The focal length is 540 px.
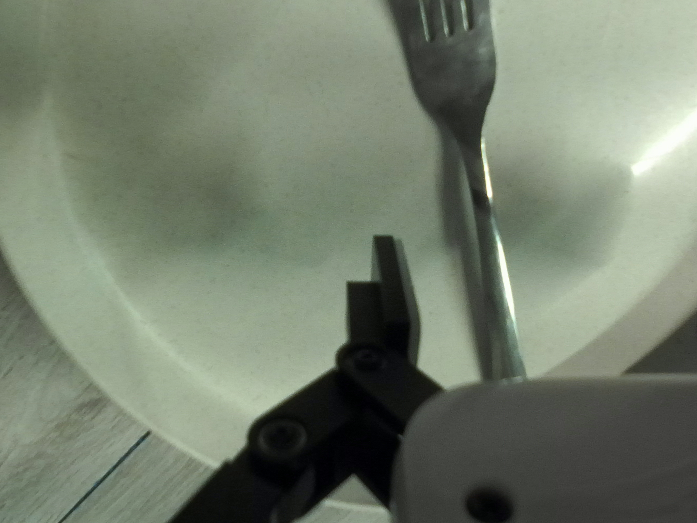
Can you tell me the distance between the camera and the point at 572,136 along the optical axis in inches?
6.40

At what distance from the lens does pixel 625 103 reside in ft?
0.522

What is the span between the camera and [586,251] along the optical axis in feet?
0.592

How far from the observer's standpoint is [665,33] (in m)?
0.151

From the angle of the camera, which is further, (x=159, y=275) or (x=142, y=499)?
(x=142, y=499)

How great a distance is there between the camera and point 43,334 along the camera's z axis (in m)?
0.185

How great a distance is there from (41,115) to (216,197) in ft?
0.168

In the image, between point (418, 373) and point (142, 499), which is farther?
point (142, 499)

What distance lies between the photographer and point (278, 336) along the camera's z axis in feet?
0.616

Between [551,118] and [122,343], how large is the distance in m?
0.150

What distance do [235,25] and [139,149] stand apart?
45 millimetres

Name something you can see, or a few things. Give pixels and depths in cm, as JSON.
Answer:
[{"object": "plate", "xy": [189, 262], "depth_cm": 17.3}, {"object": "fork", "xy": [463, 84], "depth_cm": 15.2}]

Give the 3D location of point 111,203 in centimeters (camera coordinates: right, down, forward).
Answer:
(-7.2, -1.7, 16.1)

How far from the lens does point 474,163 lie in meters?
0.163

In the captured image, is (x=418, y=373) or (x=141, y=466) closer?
(x=418, y=373)

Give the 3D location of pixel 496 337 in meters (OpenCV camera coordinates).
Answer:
(0.052, 0.027, 0.191)

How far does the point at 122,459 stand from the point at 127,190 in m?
0.117

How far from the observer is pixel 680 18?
14.9 centimetres
